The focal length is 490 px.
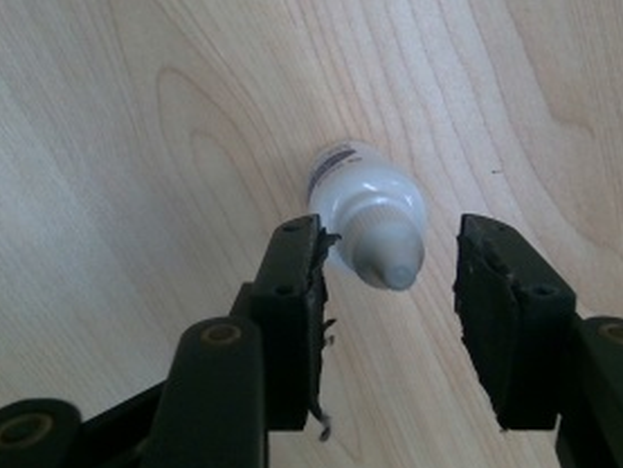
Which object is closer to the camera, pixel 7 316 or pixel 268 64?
pixel 268 64

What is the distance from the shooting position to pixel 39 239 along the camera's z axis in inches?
6.82

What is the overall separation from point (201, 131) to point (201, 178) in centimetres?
1.6

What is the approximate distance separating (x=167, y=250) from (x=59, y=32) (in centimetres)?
7.5

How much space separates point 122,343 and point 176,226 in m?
0.051

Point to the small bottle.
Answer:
(367, 212)

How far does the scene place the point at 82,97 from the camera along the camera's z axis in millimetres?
159

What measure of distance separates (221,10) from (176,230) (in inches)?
2.90

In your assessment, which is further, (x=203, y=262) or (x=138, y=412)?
(x=203, y=262)

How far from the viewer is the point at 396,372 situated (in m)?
0.196

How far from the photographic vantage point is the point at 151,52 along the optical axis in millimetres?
155

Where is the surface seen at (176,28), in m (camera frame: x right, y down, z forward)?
(-0.041, -0.063, 0.153)

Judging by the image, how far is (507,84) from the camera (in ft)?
0.530

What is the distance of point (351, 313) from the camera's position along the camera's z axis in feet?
0.613

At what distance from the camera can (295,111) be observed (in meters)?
0.162

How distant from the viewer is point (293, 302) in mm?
74

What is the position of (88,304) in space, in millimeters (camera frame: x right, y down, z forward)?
(-79, 25, 181)

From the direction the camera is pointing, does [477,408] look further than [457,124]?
Yes
